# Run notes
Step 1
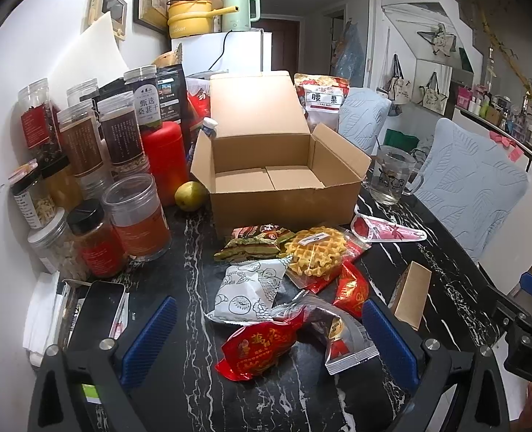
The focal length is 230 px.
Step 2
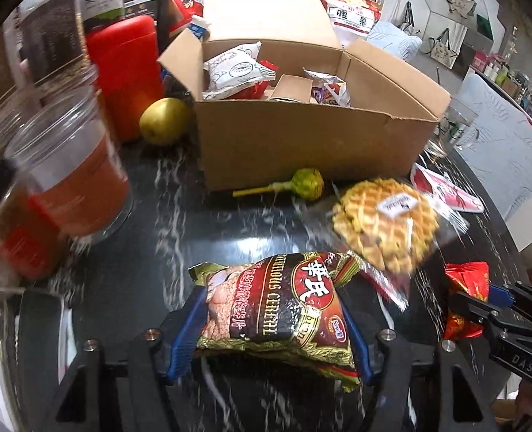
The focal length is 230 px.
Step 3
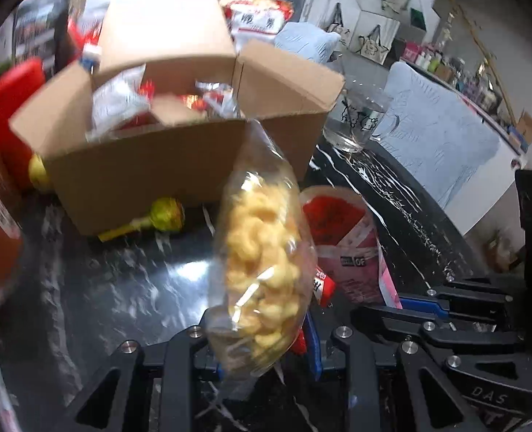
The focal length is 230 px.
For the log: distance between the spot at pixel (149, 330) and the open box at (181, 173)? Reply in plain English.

A straight line from the spot at pixel (149, 330) to the open box at (181, 173) would be 11.2 cm long.

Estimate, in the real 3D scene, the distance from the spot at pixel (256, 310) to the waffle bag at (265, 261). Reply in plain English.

Going straight from the spot at pixel (256, 310) to the waffle bag at (265, 261) covers 1.7 cm.

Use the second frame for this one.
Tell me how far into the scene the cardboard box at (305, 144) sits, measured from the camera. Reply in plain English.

The depth of the cardboard box at (305, 144) is 16.6 cm.

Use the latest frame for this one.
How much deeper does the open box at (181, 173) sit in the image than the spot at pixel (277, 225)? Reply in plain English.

Subtracting the depth of the spot at pixel (277, 225) from that of the open box at (181, 173) gives 7.1 cm.

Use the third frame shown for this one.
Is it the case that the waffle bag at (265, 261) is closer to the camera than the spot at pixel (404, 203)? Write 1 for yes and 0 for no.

1

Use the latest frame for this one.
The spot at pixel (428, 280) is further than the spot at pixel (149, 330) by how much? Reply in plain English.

The spot at pixel (428, 280) is more remote from the camera than the spot at pixel (149, 330) by 7.3 cm.

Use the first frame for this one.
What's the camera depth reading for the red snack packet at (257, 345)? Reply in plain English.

The distance between the camera and the red snack packet at (257, 345) comes out to 16.5 cm.

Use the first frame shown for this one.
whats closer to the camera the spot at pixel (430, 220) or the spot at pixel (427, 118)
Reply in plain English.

Of the spot at pixel (430, 220) and the spot at pixel (427, 118), the one in front from the camera's view is the spot at pixel (430, 220).

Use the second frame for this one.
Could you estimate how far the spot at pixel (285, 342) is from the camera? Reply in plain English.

The spot at pixel (285, 342) has a depth from the camera of 7.9 cm.

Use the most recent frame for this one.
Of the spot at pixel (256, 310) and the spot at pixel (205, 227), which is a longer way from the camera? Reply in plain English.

Of the spot at pixel (256, 310) and the spot at pixel (205, 227), the one with the larger depth is the spot at pixel (205, 227).

